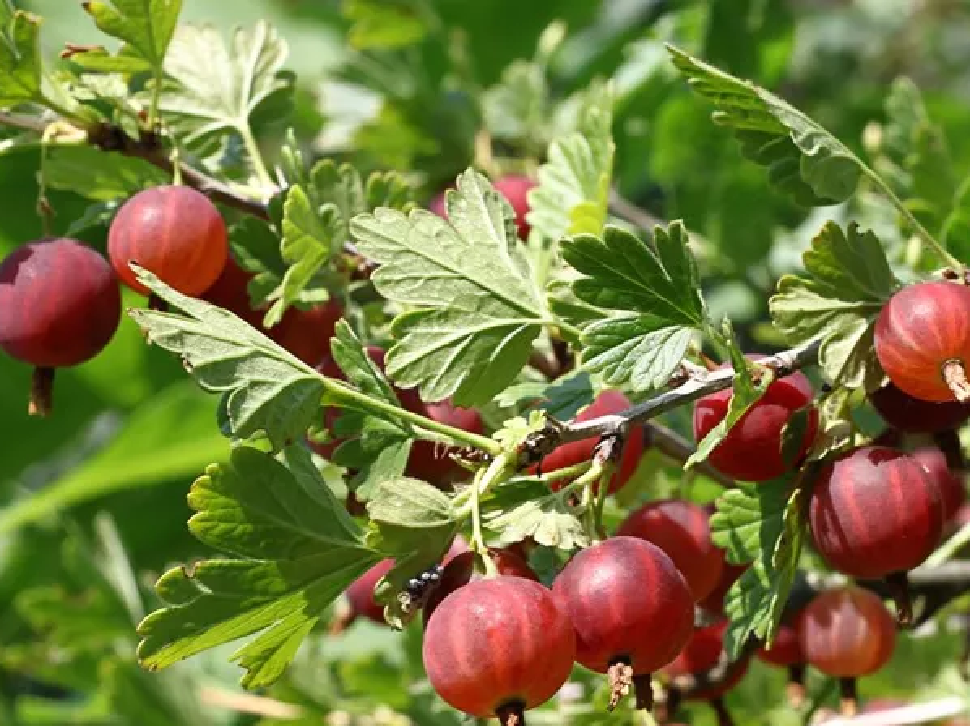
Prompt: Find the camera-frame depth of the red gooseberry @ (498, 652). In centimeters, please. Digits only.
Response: 28.9

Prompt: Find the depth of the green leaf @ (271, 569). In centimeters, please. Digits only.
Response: 30.8

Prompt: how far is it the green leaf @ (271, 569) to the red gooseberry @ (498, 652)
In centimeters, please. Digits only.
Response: 3.8

